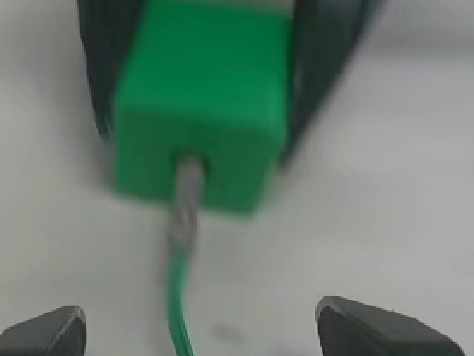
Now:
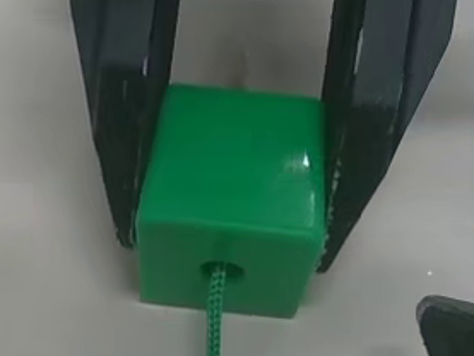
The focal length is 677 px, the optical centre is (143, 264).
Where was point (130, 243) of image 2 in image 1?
[108, 131]
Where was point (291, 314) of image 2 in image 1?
[251, 209]
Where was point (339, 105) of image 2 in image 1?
[302, 18]
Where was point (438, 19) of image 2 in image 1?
out of view
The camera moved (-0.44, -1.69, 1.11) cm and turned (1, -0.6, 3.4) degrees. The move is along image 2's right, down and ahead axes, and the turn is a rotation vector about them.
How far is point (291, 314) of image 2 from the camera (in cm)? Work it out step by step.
Match in image 1: (251, 209)
Lens distortion: small
Without the rotation = (251, 209) rotated by (-1, 0.6, -3.4) degrees = (255, 214)
Shift in y = 214 - 314 = -100 px
Pixels from centre = 214 - 264 = -50 px
Depth = (focal length * move down - pixels from centre * move ahead) / shift = (677 * (-1.69) - (-50) * 1.11) / (-100) = (-1144.13 - (-55.5)) / (-100) = -1088.63 / (-100) = 10.9 cm
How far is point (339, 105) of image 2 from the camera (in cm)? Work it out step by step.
Match in image 1: (302, 18)
Lens distortion: small
Without the rotation = (302, 18) rotated by (-1, 0.6, -3.4) degrees = (294, 22)
Shift in y = 22 - 105 = -83 px
Pixels from centre = 22 - 264 = -242 px
Depth = (focal length * move down - pixels from centre * move ahead) / shift = (677 * (-1.69) - (-242) * 1.11) / (-83) = (-1144.13 - (-268.62)) / (-83) = -875.51 / (-83) = 10.5 cm
